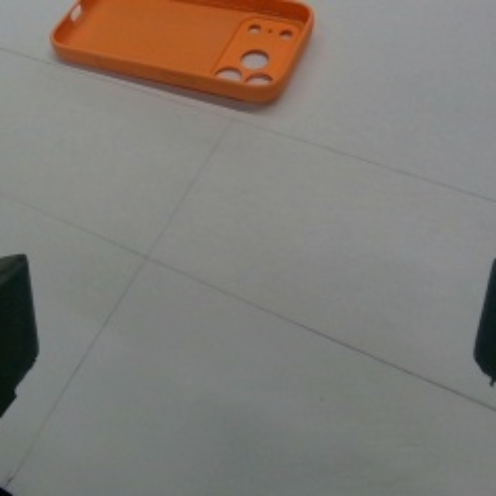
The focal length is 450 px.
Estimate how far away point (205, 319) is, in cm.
19.7
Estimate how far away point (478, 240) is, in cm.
20.0
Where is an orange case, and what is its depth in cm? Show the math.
Location: (220, 46)
Endpoints: (56, 51), (302, 51)
Size in pixels = 302 - 56 = 246 px
True size ≈ 15.0 cm
Distance = focal length · true size / size in pixels = 450 · 15.0 / 246 = 27.4 cm
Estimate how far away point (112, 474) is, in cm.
17.2
